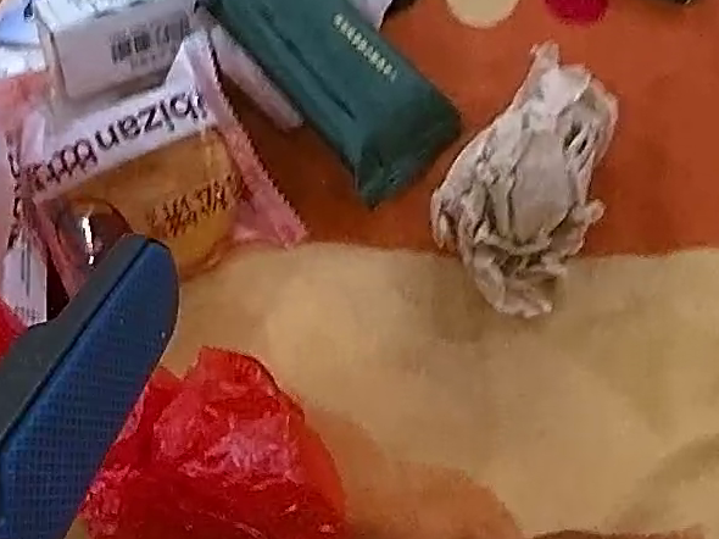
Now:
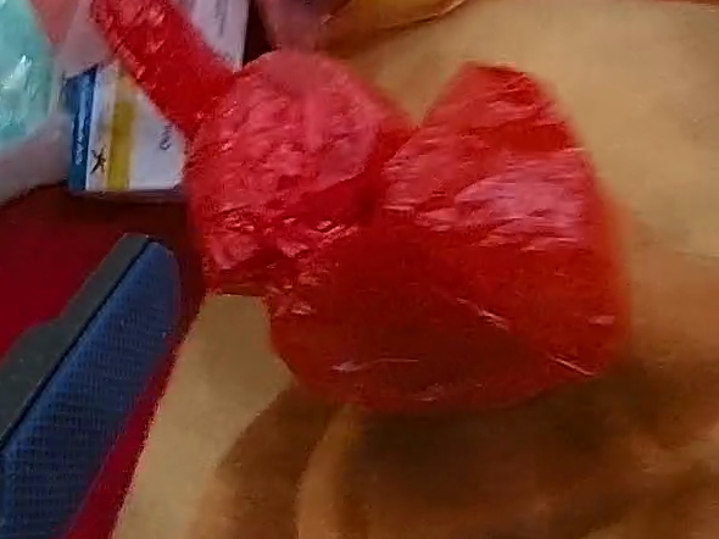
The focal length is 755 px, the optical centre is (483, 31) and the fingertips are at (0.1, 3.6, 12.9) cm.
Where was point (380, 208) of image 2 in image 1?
[154, 458]
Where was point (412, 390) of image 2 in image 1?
out of view
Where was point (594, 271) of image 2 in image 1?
[311, 497]
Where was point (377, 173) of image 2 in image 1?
[149, 430]
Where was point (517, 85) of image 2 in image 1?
[240, 368]
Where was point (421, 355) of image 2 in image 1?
out of view
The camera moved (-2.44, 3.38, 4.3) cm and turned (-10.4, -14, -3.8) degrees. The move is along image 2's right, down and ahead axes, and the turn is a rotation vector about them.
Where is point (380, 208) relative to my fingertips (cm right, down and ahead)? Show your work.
Match in image 1: (154, 458)
Lens distortion: too large to triangulate
Depth by eye ≈ 11.9 cm
Right of the camera = (x - centre x) · depth / focal length = (380 - 483) · 11.9 / 755 = -1.6 cm
Down from the camera = (y - centre y) · depth / focal length = (208 - 31) · 11.9 / 755 = 2.8 cm
From the fingertips = (right, down, depth) - fingertips = (-1.6, 2.8, 11.9) - (0.1, 3.6, 12.9) = (-1.7, -0.8, -1.0) cm
If I closed now, would that point be between the fingertips? maybe
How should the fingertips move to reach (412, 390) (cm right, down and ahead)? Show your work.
Match in image 1: out of view, so can't triangulate
Depth by eye ≈ 12.3 cm
Right of the camera ≈ -1.3 cm
Down from the camera ≈ 6.4 cm
From the fingertips = (right, down, depth) - fingertips = (-1.3, 6.4, 12.3) - (0.1, 3.6, 12.9) = (-1.4, 2.8, -0.6) cm
If I closed now, would that point be between the fingertips? no
